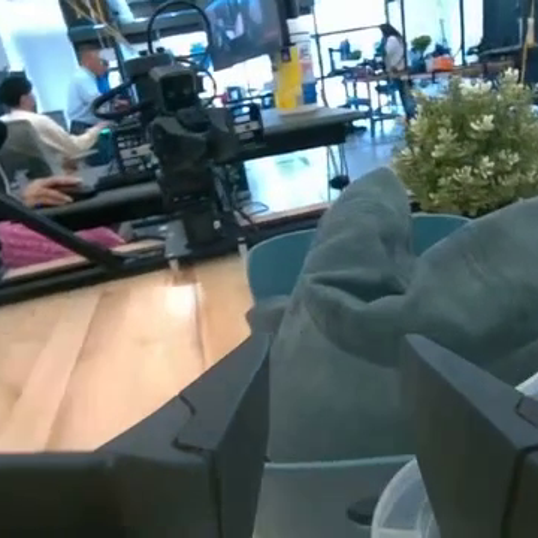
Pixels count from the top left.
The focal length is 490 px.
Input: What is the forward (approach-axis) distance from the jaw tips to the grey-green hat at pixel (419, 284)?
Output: 126 mm or so.
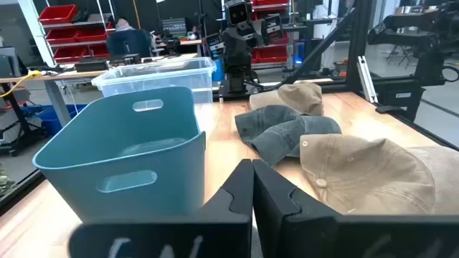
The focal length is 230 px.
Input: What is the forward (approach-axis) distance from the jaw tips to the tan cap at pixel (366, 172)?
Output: 191 mm or so.
